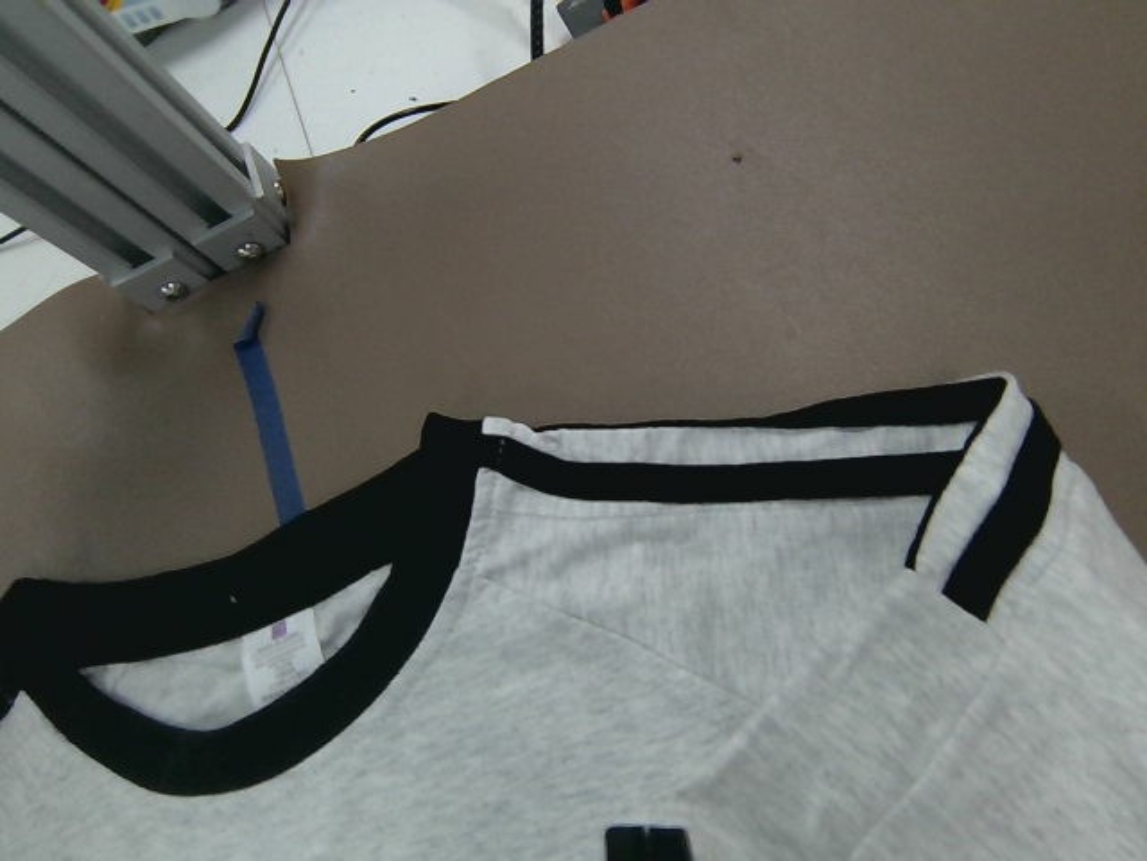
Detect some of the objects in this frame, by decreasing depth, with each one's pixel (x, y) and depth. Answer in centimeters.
blue tape strip: [285, 488]; 28.3 cm
gray t-shirt: [905, 625]; 20.5 cm

